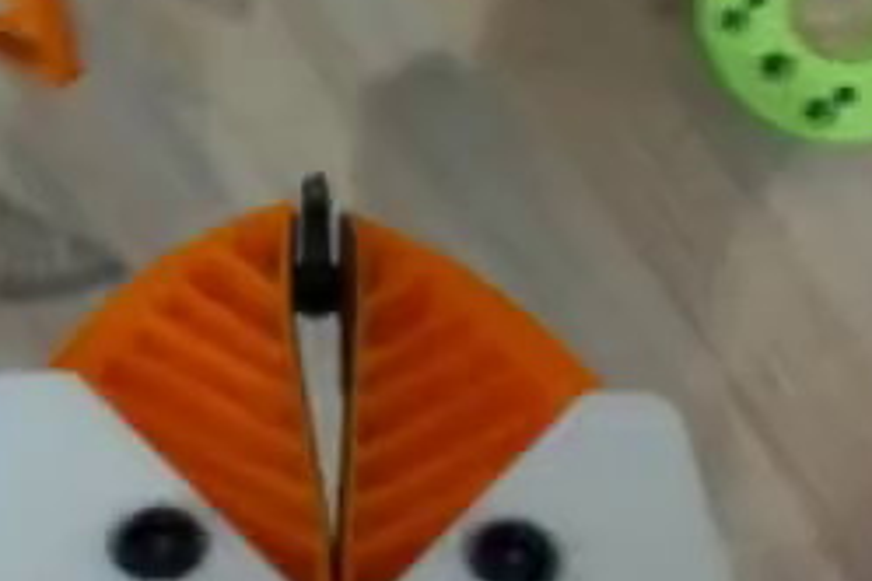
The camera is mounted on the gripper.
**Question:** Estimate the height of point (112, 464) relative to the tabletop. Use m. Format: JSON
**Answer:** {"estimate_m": 0.312}

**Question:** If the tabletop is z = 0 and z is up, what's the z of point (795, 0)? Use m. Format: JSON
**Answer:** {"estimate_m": 0.000}

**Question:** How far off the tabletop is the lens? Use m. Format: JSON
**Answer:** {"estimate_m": 0.417}

